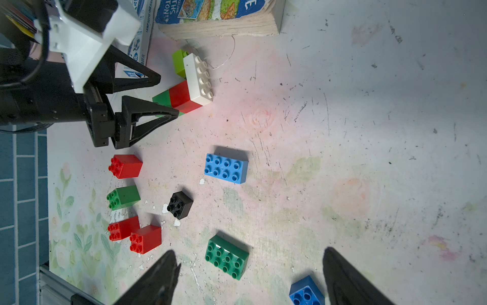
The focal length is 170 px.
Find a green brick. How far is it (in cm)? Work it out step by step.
Location: (230, 261)
Edges: (207, 246), (245, 268)
Span in the image = sqrt((245 - 207)^2 + (268 - 246)^2) = 44 px
Real span ≈ 6.5 cm
Depth = focal length * real span / span in the image = 170 * 6.5 / 44 = 25.1 cm
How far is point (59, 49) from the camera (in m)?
0.15
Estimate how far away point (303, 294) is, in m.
0.21
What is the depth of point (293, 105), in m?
0.24
